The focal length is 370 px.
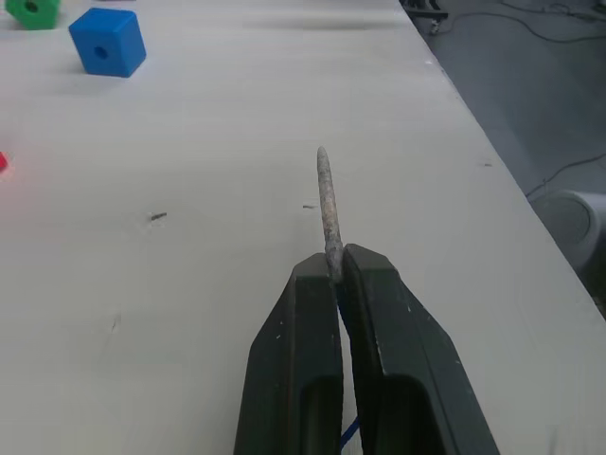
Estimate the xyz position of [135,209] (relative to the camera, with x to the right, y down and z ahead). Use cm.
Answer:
(-7.2, -0.7, 16.0)

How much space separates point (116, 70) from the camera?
0.741 ft

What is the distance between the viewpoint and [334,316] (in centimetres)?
6.9

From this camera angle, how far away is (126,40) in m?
0.219

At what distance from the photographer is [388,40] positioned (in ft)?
0.935

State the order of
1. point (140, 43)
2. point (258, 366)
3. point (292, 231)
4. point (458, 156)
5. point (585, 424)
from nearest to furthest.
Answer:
point (258, 366) < point (585, 424) < point (292, 231) < point (458, 156) < point (140, 43)

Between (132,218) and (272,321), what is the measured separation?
0.355 feet

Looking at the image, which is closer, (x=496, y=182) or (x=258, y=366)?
(x=258, y=366)

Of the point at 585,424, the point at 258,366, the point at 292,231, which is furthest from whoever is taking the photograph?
the point at 292,231

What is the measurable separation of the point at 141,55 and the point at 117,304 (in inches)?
7.14

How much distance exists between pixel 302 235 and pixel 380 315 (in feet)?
0.278

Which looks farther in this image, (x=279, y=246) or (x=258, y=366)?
(x=279, y=246)

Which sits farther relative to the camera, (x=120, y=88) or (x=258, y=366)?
(x=120, y=88)

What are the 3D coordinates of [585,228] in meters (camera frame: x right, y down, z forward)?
(0.243, 0.002, 0.317)

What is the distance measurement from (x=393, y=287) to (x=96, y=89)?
0.739 feet

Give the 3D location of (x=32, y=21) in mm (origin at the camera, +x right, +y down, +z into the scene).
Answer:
(-193, -146, 264)

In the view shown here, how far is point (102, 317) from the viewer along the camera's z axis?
0.410 ft

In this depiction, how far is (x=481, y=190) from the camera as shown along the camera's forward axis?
17.5 centimetres

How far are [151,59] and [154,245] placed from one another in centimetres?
16.2

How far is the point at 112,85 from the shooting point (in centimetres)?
22.4

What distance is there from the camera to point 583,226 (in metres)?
0.318

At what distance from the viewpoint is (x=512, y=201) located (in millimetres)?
170

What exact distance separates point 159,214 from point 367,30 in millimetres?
232
